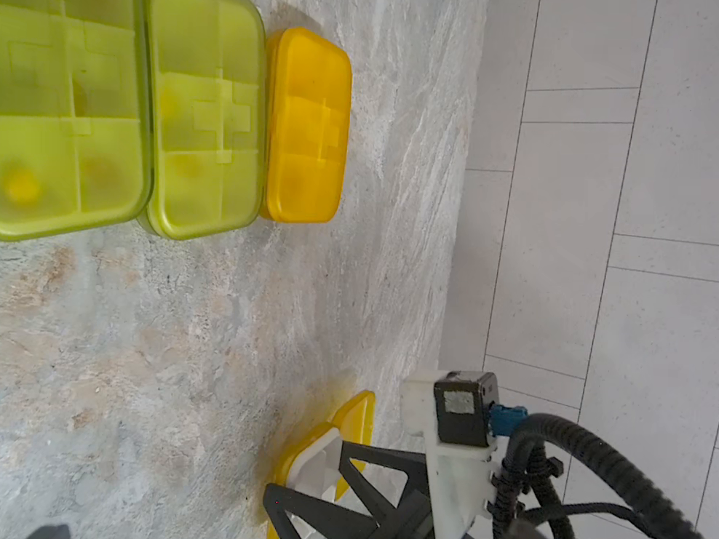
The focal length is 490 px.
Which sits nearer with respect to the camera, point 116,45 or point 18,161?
point 18,161

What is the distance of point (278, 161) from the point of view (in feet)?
0.789

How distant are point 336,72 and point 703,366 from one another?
0.537 m

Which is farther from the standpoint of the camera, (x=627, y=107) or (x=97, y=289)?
(x=627, y=107)

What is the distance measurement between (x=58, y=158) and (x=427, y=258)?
43.9cm

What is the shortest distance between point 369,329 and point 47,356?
0.294m

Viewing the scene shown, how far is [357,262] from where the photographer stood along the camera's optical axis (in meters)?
0.388

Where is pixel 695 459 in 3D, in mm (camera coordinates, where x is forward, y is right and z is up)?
(607, 364, -196)

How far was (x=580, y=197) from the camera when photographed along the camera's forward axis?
24.72 inches

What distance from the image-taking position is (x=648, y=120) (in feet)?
1.947

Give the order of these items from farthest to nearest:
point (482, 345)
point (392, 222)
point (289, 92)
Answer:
point (482, 345) → point (392, 222) → point (289, 92)

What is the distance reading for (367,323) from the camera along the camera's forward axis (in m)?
0.426

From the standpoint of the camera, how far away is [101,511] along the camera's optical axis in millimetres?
199

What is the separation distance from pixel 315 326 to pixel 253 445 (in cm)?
8.6

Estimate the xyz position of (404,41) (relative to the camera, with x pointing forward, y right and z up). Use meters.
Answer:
(0.401, 0.033, 0.172)

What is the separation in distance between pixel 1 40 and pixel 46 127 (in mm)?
24

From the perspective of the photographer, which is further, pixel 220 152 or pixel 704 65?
pixel 704 65

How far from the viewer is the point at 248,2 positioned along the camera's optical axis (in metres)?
0.204

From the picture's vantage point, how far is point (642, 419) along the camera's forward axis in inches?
24.60

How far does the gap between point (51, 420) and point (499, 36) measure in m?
0.643

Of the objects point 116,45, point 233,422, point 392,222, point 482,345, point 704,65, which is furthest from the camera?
point 482,345

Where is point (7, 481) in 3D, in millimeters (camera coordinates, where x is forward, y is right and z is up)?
(158, -126, -71)

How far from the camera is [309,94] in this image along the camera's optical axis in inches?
9.99
